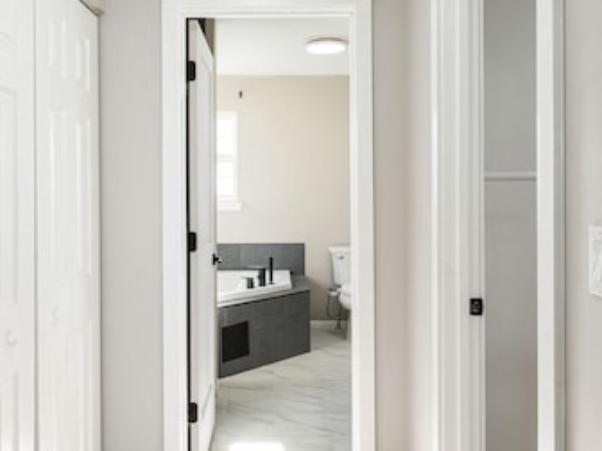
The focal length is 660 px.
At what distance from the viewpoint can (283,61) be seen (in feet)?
19.3

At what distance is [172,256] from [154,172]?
35cm

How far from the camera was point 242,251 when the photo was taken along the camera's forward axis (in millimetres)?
6653

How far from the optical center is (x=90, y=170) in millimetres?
2525

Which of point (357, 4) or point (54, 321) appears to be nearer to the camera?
point (54, 321)

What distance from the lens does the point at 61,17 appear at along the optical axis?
219 centimetres

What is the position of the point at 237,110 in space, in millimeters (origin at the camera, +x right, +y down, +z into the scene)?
(-642, -1165, 6595)

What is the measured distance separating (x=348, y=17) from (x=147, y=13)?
0.82 meters

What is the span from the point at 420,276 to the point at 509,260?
493 millimetres

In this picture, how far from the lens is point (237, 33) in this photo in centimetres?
485

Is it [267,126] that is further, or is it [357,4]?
[267,126]

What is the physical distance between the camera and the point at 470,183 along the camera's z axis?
209 cm

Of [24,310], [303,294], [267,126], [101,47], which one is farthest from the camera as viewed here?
[267,126]

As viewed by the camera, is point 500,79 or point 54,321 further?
point 500,79

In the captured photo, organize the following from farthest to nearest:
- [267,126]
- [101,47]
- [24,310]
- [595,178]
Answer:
[267,126] > [101,47] > [24,310] > [595,178]

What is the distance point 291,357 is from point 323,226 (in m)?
1.70

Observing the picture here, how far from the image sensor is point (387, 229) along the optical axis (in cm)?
269

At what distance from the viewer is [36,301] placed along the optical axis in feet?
6.51

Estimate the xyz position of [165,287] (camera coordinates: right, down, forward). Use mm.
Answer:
(-550, 250, 2668)

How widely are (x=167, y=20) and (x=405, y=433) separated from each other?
1939 millimetres

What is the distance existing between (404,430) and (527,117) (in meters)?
1.37

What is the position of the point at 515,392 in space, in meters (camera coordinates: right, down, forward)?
(0.88, 0.69, 2.74)

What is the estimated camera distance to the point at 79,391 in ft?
7.90
